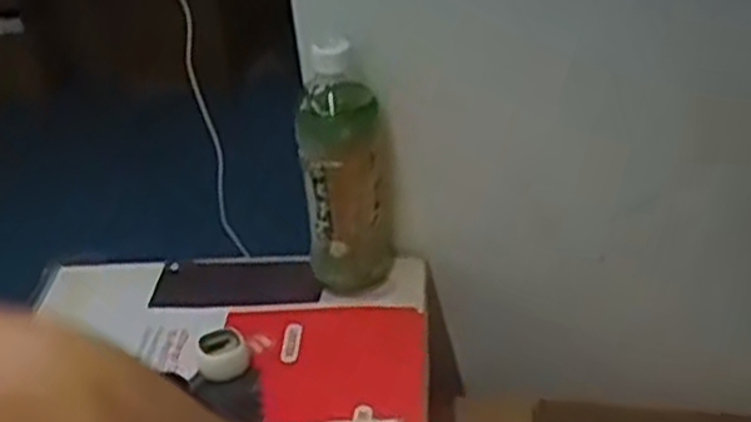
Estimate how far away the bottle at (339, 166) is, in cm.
75.6
